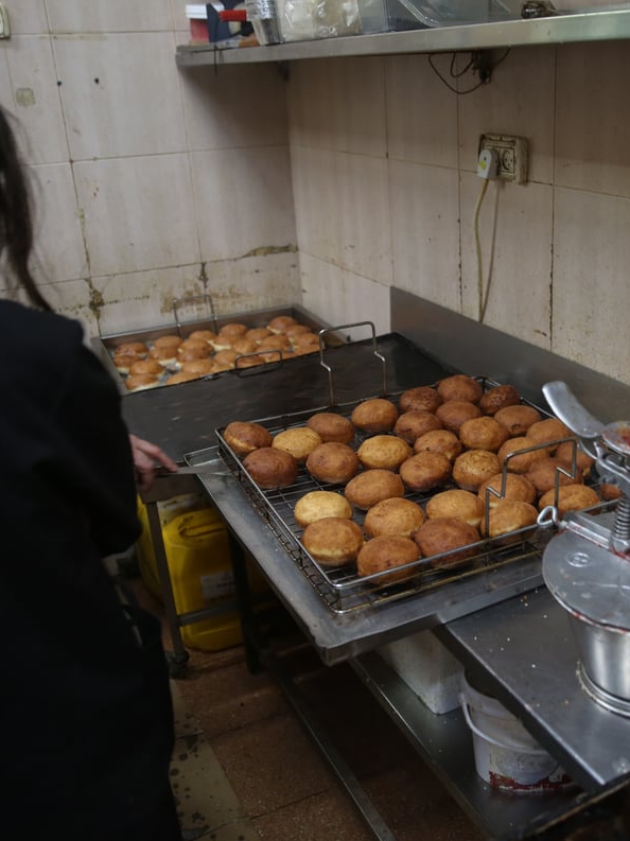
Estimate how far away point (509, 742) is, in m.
1.484
